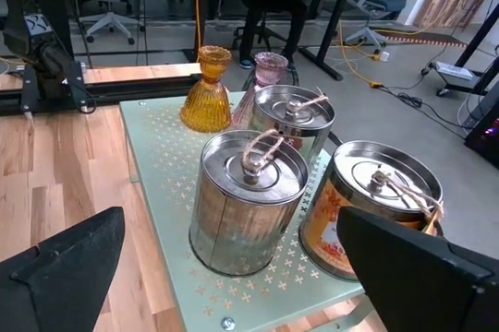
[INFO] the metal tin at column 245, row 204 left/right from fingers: Right by 1 cm.
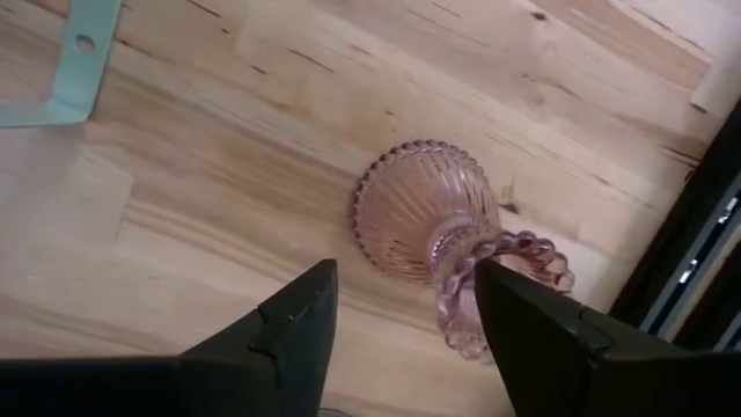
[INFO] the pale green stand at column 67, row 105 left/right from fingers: Left by 13 cm.
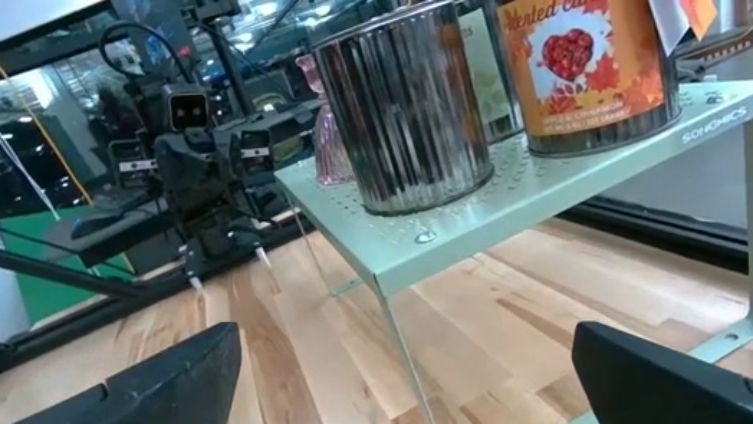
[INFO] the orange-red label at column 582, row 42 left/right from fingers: Right by 8 cm.
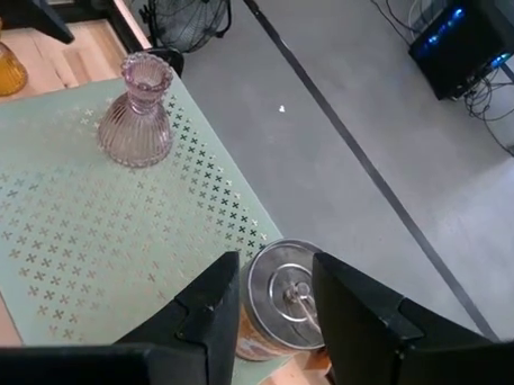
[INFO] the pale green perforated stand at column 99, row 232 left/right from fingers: Left by 13 cm.
